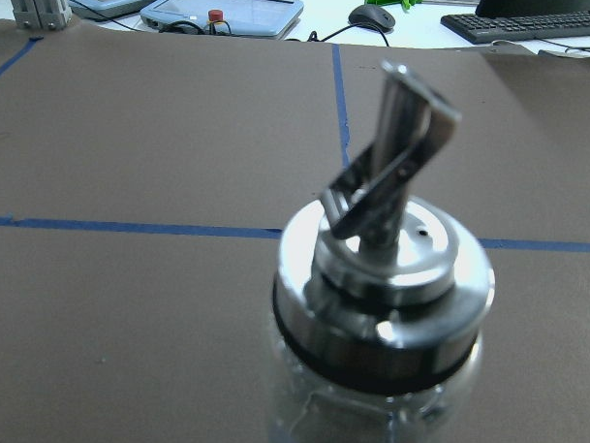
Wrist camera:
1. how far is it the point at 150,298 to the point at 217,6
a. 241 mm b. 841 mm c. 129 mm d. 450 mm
b
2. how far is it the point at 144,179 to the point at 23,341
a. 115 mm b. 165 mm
b
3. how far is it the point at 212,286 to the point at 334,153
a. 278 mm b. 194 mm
b
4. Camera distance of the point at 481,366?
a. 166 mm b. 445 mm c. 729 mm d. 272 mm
d
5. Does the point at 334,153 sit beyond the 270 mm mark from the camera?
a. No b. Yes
b
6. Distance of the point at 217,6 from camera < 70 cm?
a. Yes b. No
b
